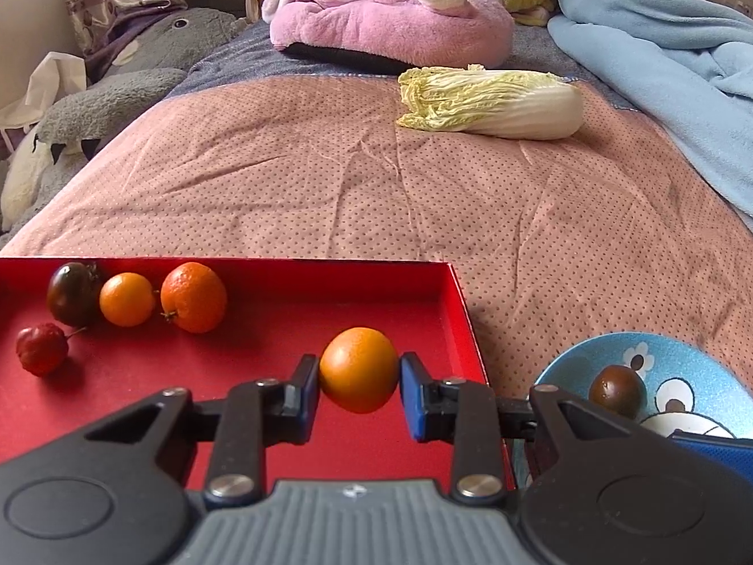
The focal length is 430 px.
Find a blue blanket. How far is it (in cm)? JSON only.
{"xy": [690, 60], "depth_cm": 52.3}
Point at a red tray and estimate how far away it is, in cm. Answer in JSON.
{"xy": [269, 314], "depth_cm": 25.2}
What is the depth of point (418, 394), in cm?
11.3
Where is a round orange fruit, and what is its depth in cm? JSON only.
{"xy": [126, 297], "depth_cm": 22.4}
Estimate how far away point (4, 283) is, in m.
0.24
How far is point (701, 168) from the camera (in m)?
0.39
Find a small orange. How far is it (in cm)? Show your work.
Location: (357, 366)
Endpoints: (341, 405), (378, 331)
Apparent size = √((378 - 341)² + (405 - 331)²) = 83 px
Real size ≈ 2.9 cm
Distance = focal length × real size / apparent size = 430 × 2.9 / 83 = 15.0 cm
